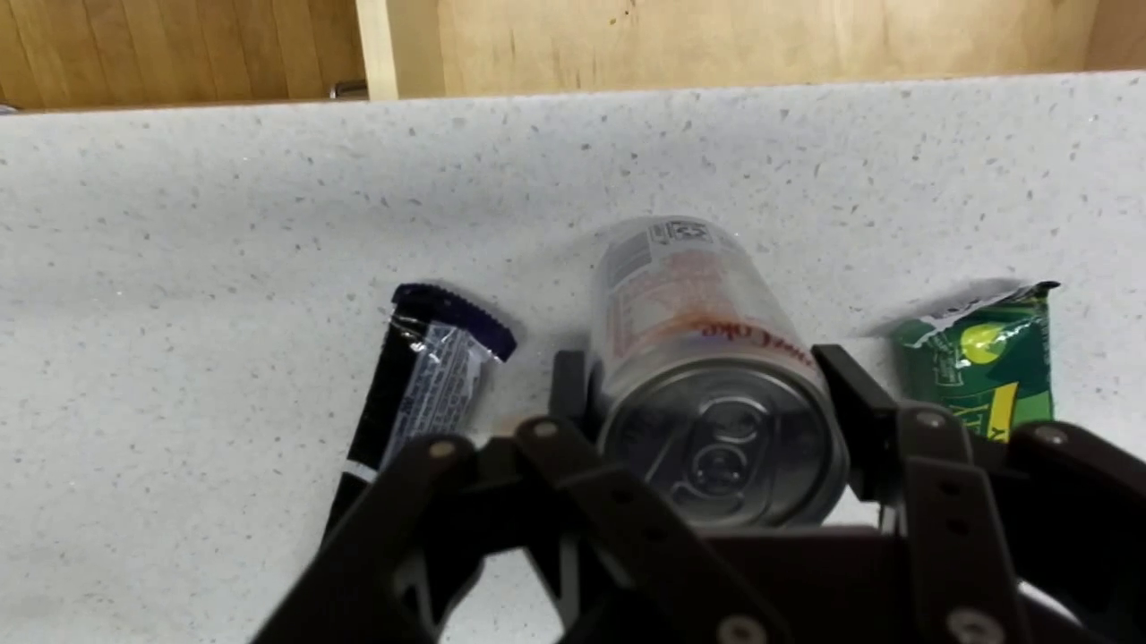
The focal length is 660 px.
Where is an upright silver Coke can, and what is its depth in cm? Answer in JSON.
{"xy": [712, 379], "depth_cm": 13.5}
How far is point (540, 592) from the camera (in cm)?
29.1
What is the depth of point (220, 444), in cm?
26.7
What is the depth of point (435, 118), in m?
0.218
